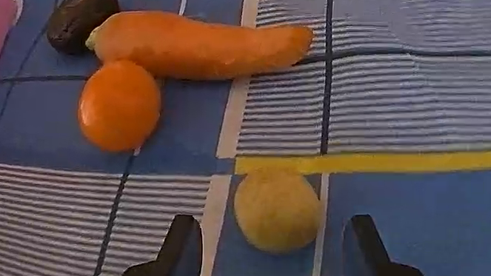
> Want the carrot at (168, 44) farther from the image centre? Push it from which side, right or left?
right
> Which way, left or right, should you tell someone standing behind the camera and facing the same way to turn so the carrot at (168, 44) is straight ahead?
left
